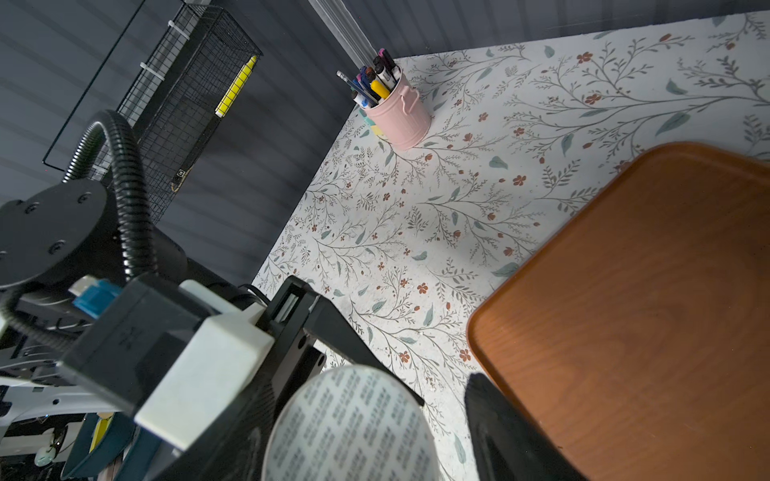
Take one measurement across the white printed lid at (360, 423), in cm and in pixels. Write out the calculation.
True size ≈ 4.9 cm
Edges: (276, 423), (427, 423)
Size in pixels = 427 − 276 = 151 px
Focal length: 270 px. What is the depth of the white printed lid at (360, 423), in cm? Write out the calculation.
Distance = focal length × true size / size in pixels = 270 × 4.9 / 151 = 8.8 cm
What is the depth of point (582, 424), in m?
0.253
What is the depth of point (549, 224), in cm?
33.7
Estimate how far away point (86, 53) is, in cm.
46.1
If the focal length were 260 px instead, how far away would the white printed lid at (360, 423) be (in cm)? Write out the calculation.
Distance = focal length × true size / size in pixels = 260 × 4.9 / 151 = 8.4 cm
